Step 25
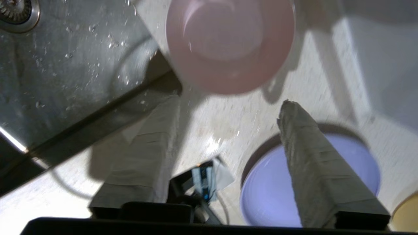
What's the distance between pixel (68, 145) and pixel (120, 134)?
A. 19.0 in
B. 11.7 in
B
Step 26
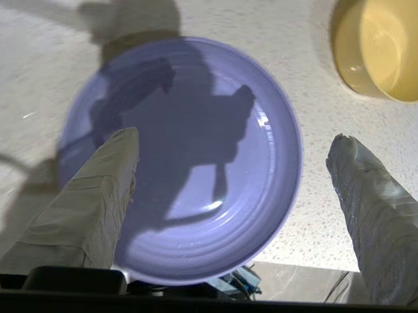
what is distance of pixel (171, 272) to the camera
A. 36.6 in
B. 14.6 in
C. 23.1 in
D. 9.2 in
D
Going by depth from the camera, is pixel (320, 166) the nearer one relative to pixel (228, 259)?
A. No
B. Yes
A
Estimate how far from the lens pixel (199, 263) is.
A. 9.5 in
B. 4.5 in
A
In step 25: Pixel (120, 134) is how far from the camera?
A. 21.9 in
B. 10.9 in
B
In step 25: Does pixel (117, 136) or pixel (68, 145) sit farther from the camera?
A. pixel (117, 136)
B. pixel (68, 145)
B
